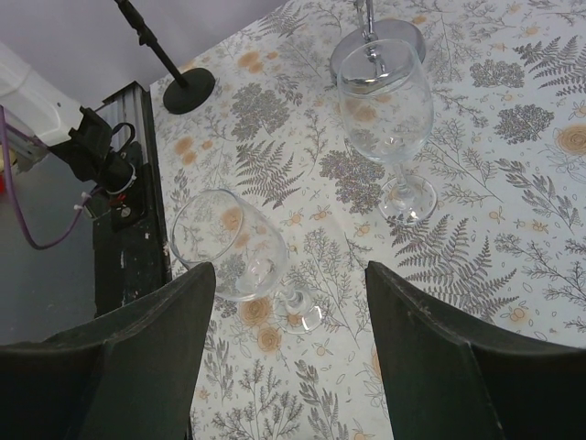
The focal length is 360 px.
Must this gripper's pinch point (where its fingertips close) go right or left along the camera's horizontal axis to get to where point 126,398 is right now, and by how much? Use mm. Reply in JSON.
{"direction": "left", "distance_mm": 32}

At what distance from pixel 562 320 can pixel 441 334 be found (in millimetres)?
326

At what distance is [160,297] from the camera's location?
102 millimetres

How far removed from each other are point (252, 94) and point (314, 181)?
250 millimetres

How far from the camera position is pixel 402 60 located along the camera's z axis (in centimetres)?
27.5

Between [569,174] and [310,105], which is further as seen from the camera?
[310,105]

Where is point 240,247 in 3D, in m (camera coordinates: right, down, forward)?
(-0.037, 0.016, 0.255)

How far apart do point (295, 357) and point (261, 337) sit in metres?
0.049

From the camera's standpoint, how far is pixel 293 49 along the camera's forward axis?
666 millimetres

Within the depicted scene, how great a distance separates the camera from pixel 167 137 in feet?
2.239

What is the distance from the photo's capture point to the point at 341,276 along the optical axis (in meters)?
0.417

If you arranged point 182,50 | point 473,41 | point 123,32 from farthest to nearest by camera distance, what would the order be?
point 182,50 > point 123,32 > point 473,41

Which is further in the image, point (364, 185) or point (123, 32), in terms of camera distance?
point (123, 32)

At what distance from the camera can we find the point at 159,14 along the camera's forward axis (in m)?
0.740

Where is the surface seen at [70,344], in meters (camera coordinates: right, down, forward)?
(-0.042, 0.022, 0.067)

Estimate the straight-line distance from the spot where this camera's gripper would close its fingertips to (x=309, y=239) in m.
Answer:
0.308

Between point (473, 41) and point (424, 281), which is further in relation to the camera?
point (473, 41)

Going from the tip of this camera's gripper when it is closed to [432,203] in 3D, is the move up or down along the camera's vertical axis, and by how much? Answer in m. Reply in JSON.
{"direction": "up", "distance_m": 0.042}

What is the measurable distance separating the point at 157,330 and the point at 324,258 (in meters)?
0.355

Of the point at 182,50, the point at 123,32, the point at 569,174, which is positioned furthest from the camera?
the point at 182,50

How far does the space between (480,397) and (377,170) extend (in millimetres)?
428

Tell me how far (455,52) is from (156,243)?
52.9 cm

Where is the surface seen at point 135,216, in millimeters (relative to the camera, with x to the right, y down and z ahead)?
(-264, -12, 598)

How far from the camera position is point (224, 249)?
250 mm

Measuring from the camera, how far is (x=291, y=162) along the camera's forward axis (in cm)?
53.0

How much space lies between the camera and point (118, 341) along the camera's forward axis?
70 mm

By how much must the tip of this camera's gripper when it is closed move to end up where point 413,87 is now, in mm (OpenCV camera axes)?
(95, -125, 128)
